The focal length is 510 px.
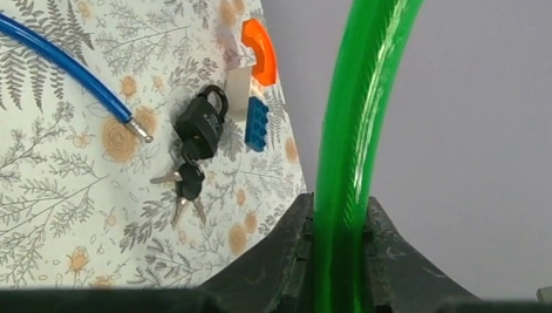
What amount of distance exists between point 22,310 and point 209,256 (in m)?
0.574

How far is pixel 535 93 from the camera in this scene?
2.268 ft

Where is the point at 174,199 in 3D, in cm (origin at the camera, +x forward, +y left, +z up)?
(55.9, 10.6, -4.6)

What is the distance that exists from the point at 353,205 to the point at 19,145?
1.200 ft

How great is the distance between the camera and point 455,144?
30.03 inches

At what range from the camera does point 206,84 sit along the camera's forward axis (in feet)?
2.093

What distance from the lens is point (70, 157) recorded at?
0.449 m

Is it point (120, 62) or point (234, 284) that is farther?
point (120, 62)

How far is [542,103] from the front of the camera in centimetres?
69.1

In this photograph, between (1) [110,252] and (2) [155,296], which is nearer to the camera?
(2) [155,296]

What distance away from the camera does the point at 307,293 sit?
98mm

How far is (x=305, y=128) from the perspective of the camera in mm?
856

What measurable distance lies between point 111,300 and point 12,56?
43.0cm

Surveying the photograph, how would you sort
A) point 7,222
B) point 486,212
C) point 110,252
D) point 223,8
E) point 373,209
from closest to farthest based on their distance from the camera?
point 373,209 < point 7,222 < point 110,252 < point 223,8 < point 486,212

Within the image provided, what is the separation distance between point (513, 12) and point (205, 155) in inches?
18.58

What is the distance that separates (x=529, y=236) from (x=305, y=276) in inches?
30.54

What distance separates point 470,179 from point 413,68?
19.9 cm

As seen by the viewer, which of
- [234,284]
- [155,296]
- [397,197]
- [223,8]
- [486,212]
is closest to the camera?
[155,296]

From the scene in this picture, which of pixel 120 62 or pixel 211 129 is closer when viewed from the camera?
pixel 120 62

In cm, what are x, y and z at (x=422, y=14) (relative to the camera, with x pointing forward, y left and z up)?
(72.9, -22.1, 21.3)

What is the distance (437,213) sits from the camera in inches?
31.77

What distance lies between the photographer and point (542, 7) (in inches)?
25.80

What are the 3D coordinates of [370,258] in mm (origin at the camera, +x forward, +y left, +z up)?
(95, -18, -19)
